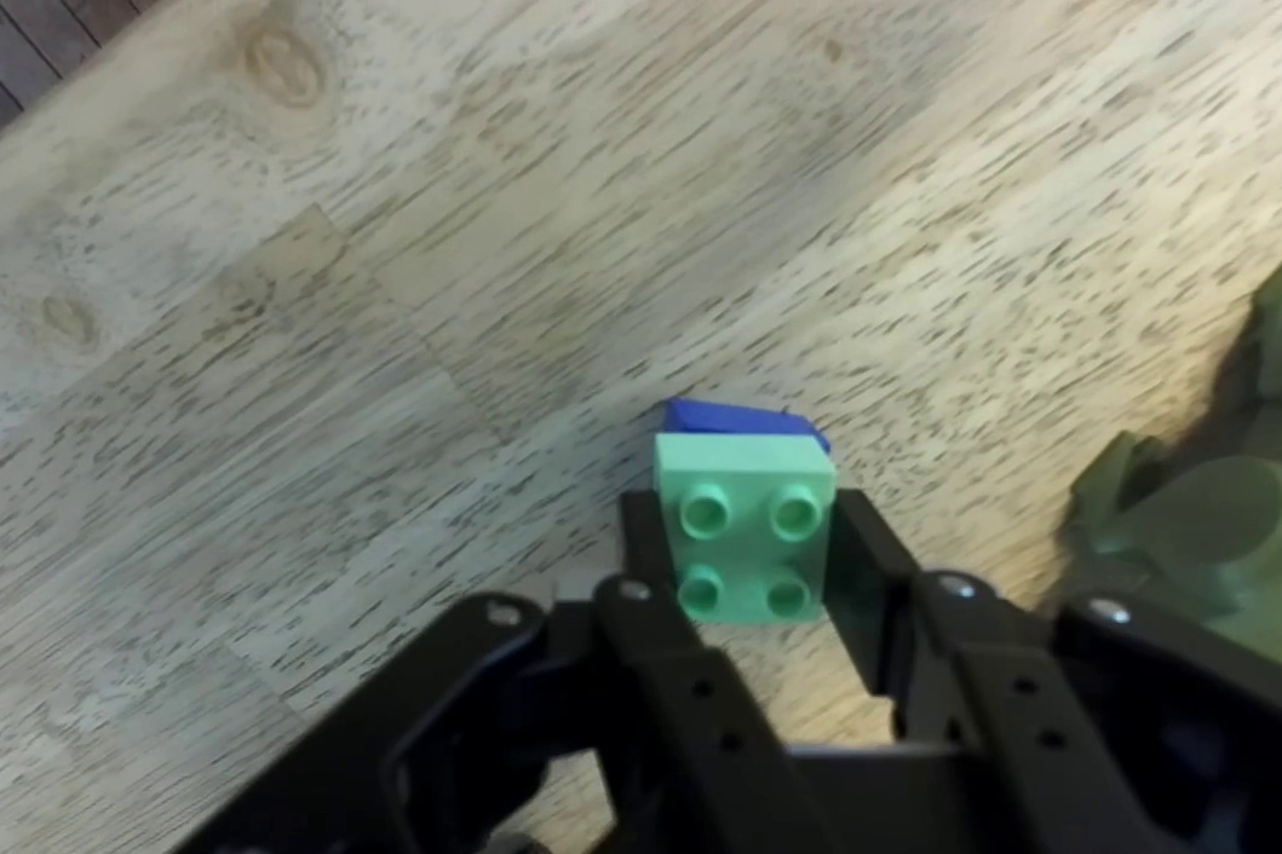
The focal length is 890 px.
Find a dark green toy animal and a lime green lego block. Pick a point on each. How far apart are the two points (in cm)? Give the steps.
Dark green toy animal: pixel (1234, 531), depth: about 17.0 cm
Lime green lego block: pixel (747, 550), depth: about 16.2 cm
Gap across the image: about 9.5 cm
Depth gap = 17.0 - 16.2 = 0.8 cm
Total distance = sqrt(gap across the image^2 + depth gap^2) = sqrt(9.5^2 + 0.8^2) = 9.5 cm
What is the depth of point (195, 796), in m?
0.218
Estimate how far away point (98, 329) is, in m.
0.178
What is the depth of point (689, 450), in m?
0.168
